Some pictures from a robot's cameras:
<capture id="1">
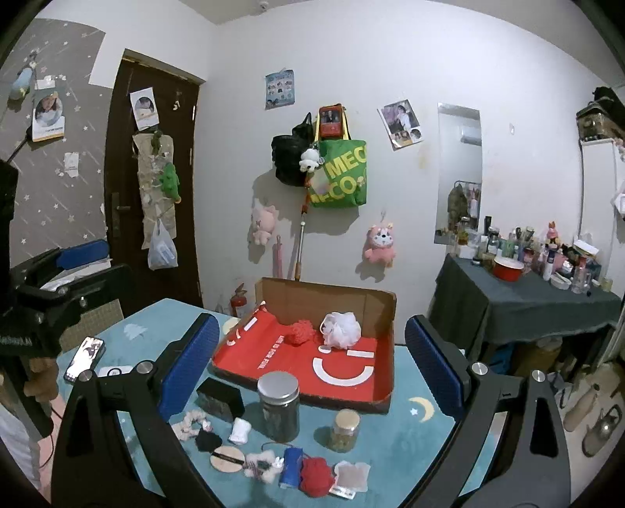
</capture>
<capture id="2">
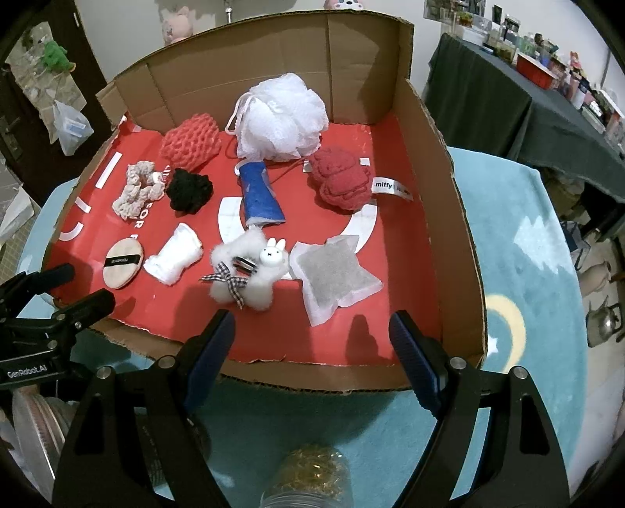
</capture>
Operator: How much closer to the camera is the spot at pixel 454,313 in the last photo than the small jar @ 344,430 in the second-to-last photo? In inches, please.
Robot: 6.2 inches.
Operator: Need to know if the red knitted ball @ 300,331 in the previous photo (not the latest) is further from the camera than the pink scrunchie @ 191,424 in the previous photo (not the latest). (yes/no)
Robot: Yes.
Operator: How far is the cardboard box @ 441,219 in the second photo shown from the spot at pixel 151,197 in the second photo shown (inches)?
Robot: Approx. 10.5 inches.
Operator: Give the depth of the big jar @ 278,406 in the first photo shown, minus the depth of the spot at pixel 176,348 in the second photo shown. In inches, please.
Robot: 5.5 inches.
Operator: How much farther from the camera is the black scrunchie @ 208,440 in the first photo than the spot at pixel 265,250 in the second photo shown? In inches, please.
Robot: 3.7 inches.
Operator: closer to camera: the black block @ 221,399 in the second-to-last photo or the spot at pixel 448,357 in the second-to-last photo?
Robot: The spot at pixel 448,357 in the second-to-last photo.
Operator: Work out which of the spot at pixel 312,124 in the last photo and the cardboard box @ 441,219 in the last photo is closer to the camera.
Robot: The cardboard box @ 441,219 in the last photo.
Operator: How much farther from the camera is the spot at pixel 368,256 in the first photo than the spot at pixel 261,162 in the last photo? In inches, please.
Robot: 45.3 inches.
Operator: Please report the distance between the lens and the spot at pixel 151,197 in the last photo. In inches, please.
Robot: Approx. 8.5 inches.
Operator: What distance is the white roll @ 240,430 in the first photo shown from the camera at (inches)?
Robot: Approx. 11.5 inches.
